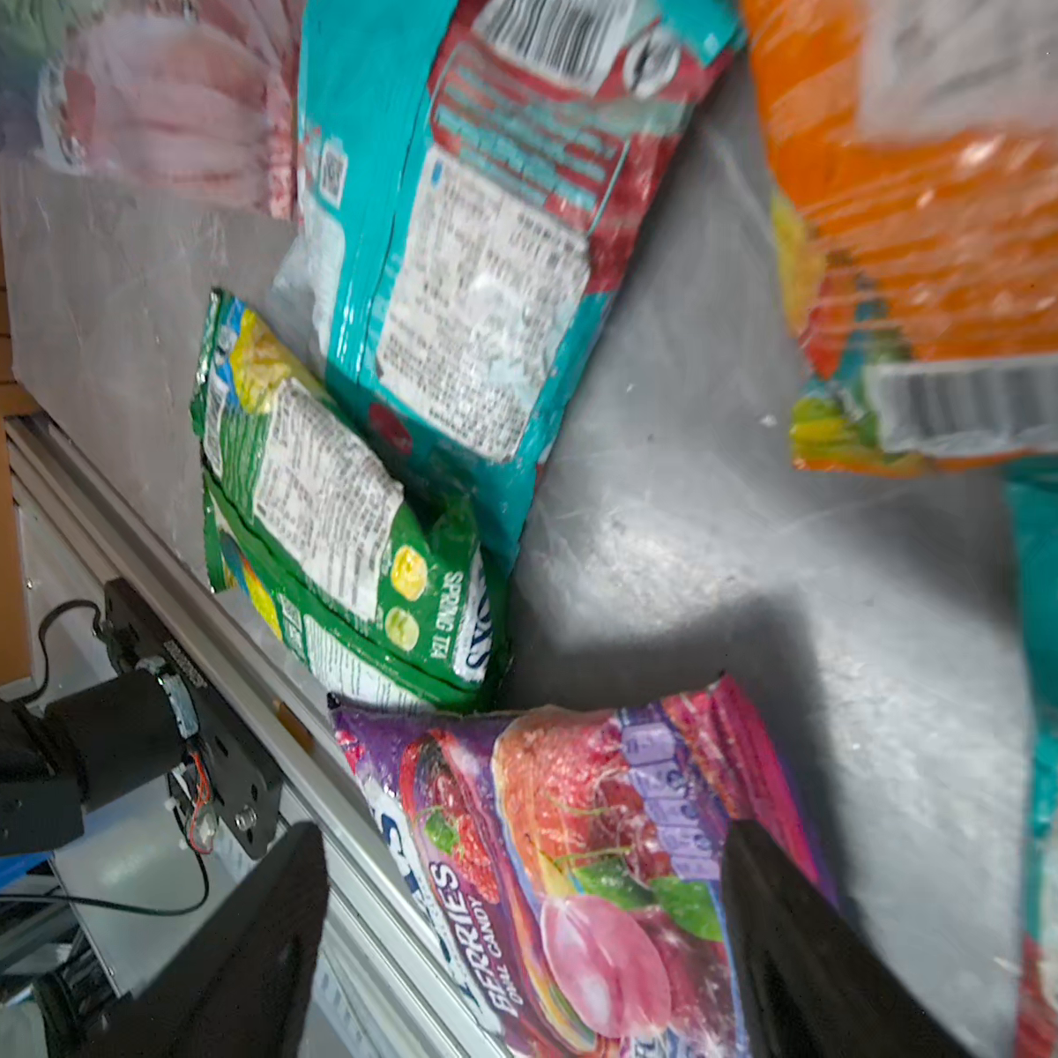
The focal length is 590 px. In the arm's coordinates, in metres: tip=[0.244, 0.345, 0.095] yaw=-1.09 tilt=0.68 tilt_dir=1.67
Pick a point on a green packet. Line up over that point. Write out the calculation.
Green packet: pixel (380, 600)
Where the gripper would land: (659, 717)
Offset right in the picture: about -0.081 m
Offset up in the picture: about 0.011 m
Picture right, in the arm's axes = (cos(yaw), sin(yaw)) = (cos(-1.09), sin(-1.09)) = (0.462, -0.887)
Picture up, in the arm's axes = (-sin(yaw), cos(yaw)) = (0.887, 0.462)
Move = offset right * picture right + offset up * picture up = -0.081 * (0.462, -0.887) + 0.011 * (0.887, 0.462) = (-0.028, 0.077) m
Target = tip + move = (0.244, 0.345) + (-0.028, 0.077) = (0.216, 0.422) m
Distance to move = sqrt((-0.028)^2 + 0.077^2) = 0.082 m
Lined up before the move (within 0.02 m)? 0.082 >= 0.02, so no
